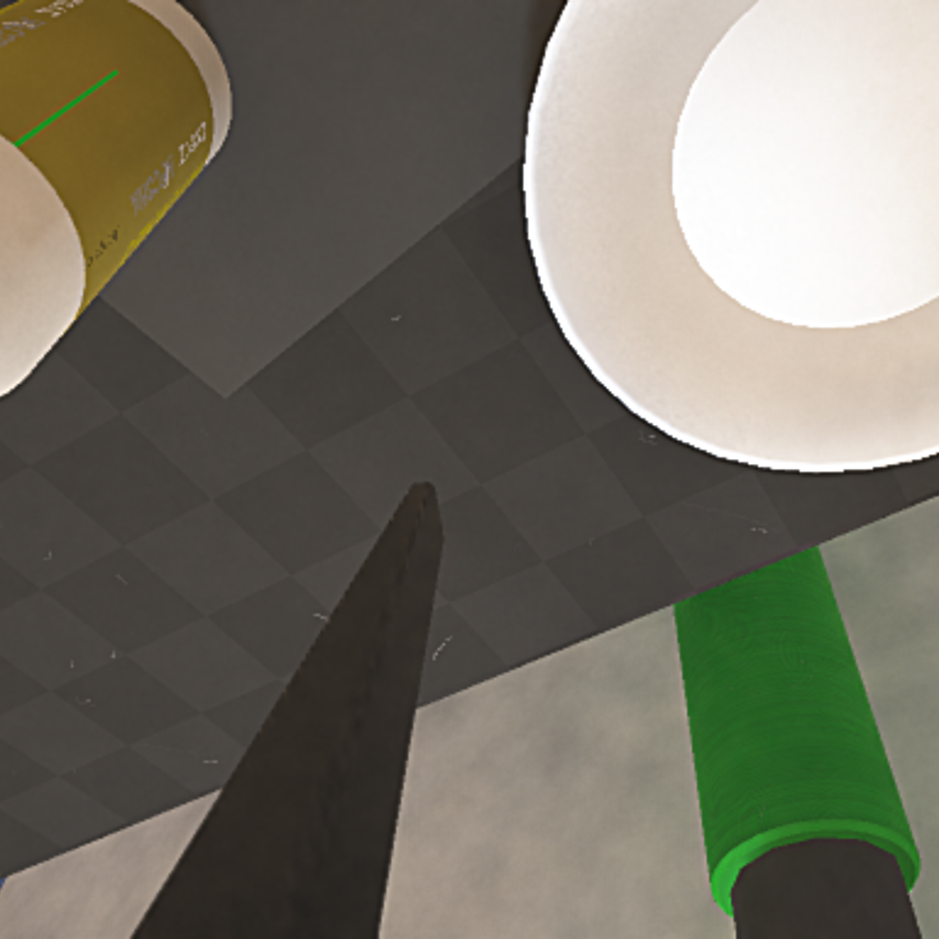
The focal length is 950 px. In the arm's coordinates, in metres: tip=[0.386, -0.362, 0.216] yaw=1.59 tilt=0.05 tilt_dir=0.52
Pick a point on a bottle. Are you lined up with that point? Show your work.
Bottle: pixel (69, 162)
Going straight down, the gripper lands at: (679, 119)
Gap right in the picture ≈ -0.108 m
Gap up in the picture ≈ 0.024 m (as if seen from straight overhead; perspective puts the point's pixel below the landing spot)
Picture right, in the arm's axes = (cos(yaw), sin(yaw)) = (cos(1.59), sin(1.59)) = (-0.019, 1.000)
Picture up, in the arm's axes = (-sin(yaw), cos(yaw)) = (-1.000, -0.019)
Move = gap right × picture right + gap up × picture up = -0.108 × (-0.019, 1.000) + 0.024 × (-1.000, -0.019) = (-0.022, -0.108) m
Target = tip + move = (0.386, -0.362) + (-0.022, -0.108) = (0.364, -0.470) m
Length of the move = √((-0.022)² + (-0.108)²) = 0.110 m
Lined up (within 0.02 m)? 0.110 ≥ 0.02, so no
